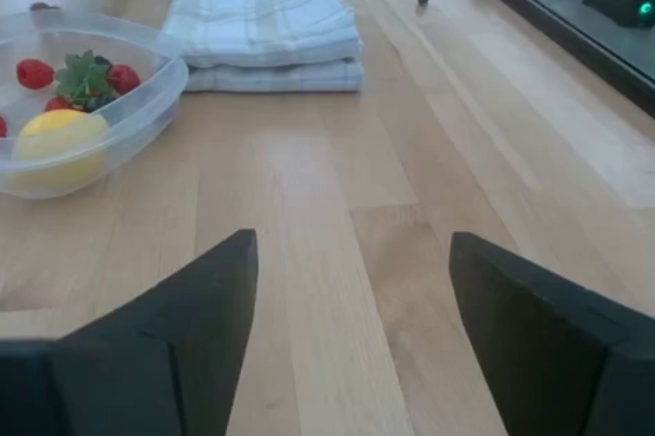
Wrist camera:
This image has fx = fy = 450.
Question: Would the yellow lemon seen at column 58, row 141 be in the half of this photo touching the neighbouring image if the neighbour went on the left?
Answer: yes

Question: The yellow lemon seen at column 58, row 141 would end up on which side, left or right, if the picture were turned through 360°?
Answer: left

